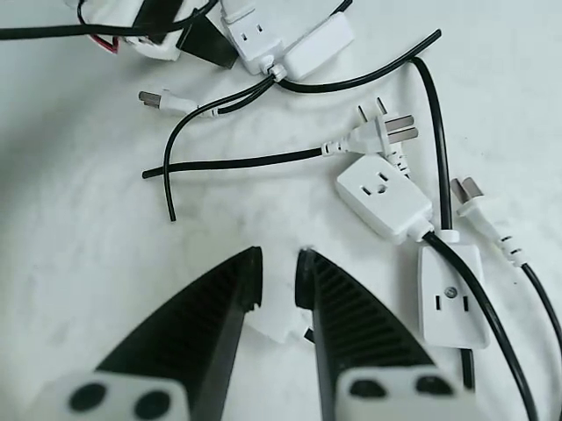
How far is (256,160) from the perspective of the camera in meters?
0.259

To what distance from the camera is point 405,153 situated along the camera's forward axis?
0.791 feet

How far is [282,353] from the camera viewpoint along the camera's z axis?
218mm

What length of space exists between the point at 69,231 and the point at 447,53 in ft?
0.922

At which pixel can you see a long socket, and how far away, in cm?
(450, 296), 18.9 cm

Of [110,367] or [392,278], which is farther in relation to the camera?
[392,278]

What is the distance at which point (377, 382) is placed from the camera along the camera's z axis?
0.077 metres

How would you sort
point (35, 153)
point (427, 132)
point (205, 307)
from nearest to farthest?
point (205, 307)
point (427, 132)
point (35, 153)

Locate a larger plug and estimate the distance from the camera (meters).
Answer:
[380, 131], 0.224 meters

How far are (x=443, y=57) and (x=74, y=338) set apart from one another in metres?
0.294

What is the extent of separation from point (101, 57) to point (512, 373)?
0.365m

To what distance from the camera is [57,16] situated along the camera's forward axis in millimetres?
385

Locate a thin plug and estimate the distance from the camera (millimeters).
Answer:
[163, 102], 278 millimeters

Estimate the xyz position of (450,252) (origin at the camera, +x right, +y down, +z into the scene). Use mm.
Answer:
(83, 23, 193)

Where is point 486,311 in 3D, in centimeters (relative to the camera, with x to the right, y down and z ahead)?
(9.2, 4.7, 17.5)

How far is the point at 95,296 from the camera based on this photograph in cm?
25.6

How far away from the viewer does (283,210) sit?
0.812 ft

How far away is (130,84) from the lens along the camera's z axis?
0.322 meters

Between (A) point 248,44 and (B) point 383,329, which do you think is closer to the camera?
(B) point 383,329

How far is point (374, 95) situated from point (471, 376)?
0.562ft

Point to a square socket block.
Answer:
(382, 196)
